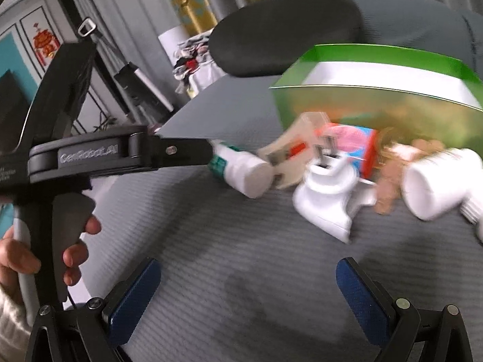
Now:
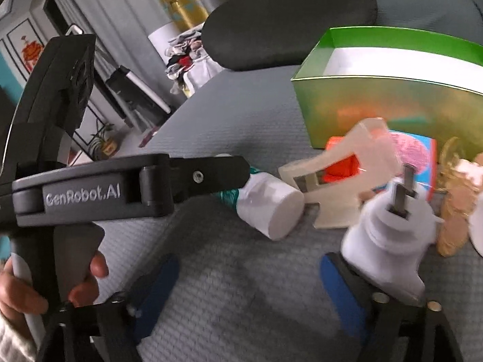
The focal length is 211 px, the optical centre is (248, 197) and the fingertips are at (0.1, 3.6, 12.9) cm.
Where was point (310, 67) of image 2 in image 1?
[290, 77]
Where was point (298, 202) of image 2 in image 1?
[267, 172]
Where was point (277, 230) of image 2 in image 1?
[252, 191]
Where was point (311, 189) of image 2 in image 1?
[277, 163]
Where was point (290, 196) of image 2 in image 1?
[259, 165]
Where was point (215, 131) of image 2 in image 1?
[209, 127]
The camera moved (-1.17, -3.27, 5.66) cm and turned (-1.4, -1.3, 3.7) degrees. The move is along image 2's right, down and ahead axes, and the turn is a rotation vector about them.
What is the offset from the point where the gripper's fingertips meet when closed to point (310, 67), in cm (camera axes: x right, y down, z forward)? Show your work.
Same point in image 1: (290, 77)
Lens distortion: too large to triangulate
Depth by eye ≈ 15.7 cm
Right of the camera ≈ 5.6 cm
Down from the camera ≈ -11.7 cm
Offset = (right, down, depth) − fingertips = (5.6, -11.7, 15.7) − (0.1, 3.6, 12.9) = (5.5, -15.3, 2.8) cm
Between the fingers? no
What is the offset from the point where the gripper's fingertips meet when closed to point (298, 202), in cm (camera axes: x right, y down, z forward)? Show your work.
Same point in image 1: (267, 172)
Lens distortion: small
Without the rotation = (267, 172) rotated by (1.4, 1.3, -3.7) degrees = (270, 165)
Parallax in y = 165 − 202 = -37 px
Pixels from centre = 165 − 197 = -32 px
Depth = (focal length × move down − pixels from centre × move ahead) / parallax = (211 × (-3.27) − (-32) × 5.66) / (-37) = (-689.97 − (-181.12)) / (-37) = -508.85 / (-37) = 13.8 cm
Right of the camera = (x − centre x) × depth / focal length = (298 − 248) × 13.8 / 211 = 3.3 cm
Down from the camera = (y − centre y) × depth / focal length = (202 − 197) × 13.8 / 211 = 0.3 cm
Offset = (right, down, depth) − fingertips = (3.3, 0.3, 13.8) − (0.1, 3.6, 12.9) = (3.2, -3.3, 0.9) cm
Between the fingers? no
